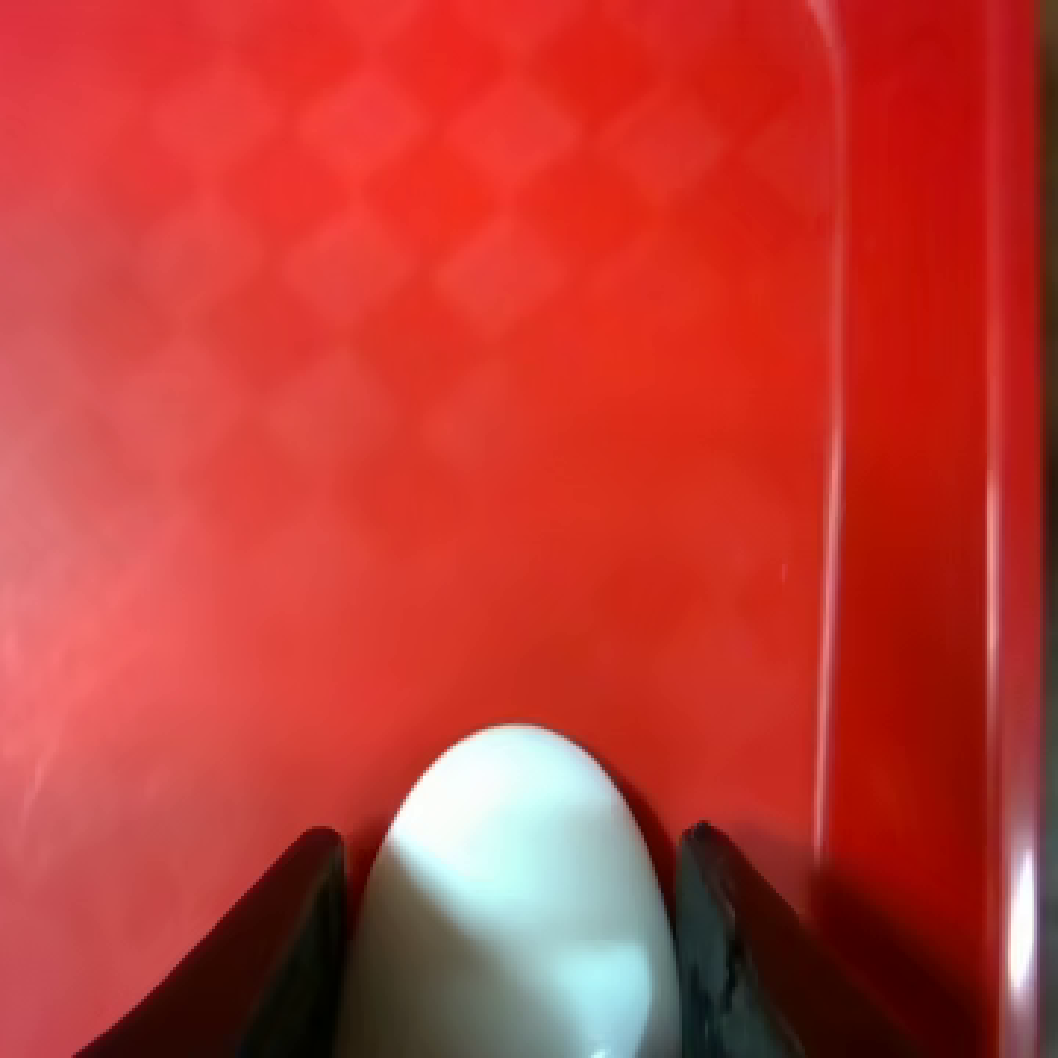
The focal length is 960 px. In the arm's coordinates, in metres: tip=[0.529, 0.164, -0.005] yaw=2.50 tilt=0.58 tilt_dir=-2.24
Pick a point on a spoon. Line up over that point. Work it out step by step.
Spoon: at (515, 880)
Where the gripper would land: (505, 876)
Offset right in the picture ≈ 0.001 m
Offset up in the picture ≈ 0.001 m
Picture right, in the arm's axes = (cos(yaw), sin(yaw)) = (cos(2.50), sin(2.50)) = (-0.801, 0.598)
Picture up, in the arm's axes = (-sin(yaw), cos(yaw)) = (-0.598, -0.801)
Move = offset right × picture right + offset up × picture up = 0.001 × (-0.801, 0.598) + 0.001 × (-0.598, -0.801) = (-0.001, 0.000) m
Goal = tip + move = (0.529, 0.164) + (-0.001, 0.000) = (0.528, 0.164) m
Distance to move = √((-0.001)² + 0.000²) = 0.001 m
Lined up already (within 0.02 m)? 0.001 < 0.02, so yes
